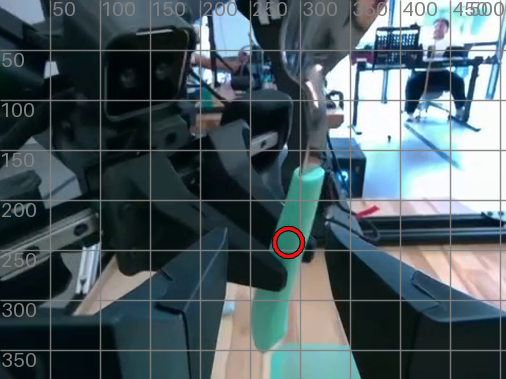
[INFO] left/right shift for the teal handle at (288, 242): Right 0.3 centimeters
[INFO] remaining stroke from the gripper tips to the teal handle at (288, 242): 1.8 centimeters
